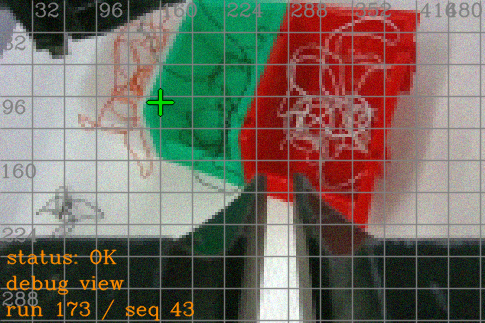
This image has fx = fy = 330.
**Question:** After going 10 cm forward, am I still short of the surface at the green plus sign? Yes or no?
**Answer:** Yes.

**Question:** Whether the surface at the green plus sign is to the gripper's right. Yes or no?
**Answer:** No.

